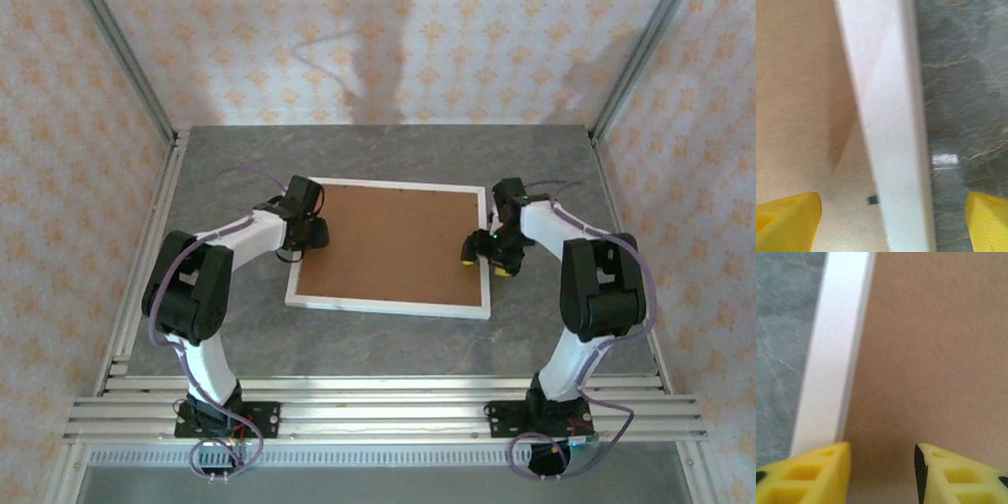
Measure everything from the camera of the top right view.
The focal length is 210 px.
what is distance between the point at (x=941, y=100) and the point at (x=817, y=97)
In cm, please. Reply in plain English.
My estimate is 6 cm.
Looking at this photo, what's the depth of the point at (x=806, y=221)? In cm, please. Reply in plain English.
Close to 8 cm.
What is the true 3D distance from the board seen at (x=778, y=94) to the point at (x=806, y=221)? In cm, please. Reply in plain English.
About 6 cm, straight-line.
